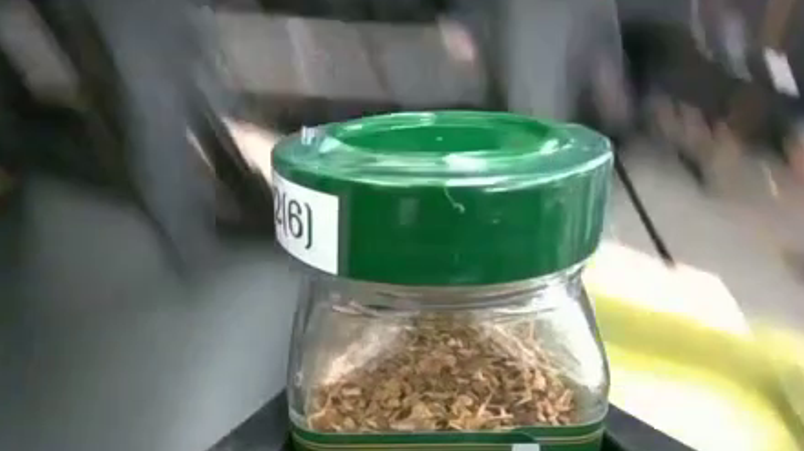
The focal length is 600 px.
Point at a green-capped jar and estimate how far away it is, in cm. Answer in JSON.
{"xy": [437, 203], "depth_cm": 6.6}
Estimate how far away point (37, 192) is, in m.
0.473
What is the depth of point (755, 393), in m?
0.536
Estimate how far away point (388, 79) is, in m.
0.164
